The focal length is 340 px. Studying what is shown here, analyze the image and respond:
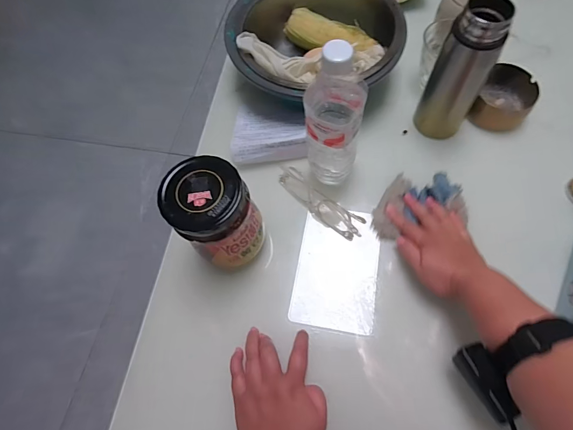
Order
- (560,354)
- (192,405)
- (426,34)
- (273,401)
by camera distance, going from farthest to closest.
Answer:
(426,34), (192,405), (273,401), (560,354)

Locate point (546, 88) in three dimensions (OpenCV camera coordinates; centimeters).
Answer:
(43.0, -21.0, 52.6)

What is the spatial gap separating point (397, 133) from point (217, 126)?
0.288 metres

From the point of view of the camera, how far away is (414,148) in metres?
0.517

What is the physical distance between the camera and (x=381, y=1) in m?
0.505

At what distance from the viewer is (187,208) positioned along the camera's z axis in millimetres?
343

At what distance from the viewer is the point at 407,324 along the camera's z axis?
0.429 meters

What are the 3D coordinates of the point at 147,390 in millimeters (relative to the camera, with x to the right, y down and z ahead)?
(-159, 201, 425)

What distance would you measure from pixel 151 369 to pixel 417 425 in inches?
12.33

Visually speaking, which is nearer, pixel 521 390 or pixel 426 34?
pixel 521 390

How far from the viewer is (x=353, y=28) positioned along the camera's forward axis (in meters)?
0.536

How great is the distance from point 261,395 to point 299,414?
0.044 metres

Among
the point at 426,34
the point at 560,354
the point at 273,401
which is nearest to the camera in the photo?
the point at 560,354

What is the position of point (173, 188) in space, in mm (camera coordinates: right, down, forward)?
(-113, -27, 355)

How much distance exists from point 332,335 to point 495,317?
185 millimetres

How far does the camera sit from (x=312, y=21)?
553 mm

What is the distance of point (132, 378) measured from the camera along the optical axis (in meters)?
0.433

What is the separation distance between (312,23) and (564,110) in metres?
0.442

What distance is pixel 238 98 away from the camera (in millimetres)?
583

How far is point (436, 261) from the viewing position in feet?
1.291

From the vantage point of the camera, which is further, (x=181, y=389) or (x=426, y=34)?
(x=426, y=34)

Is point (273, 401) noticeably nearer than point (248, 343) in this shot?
Yes

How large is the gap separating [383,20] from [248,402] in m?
0.558
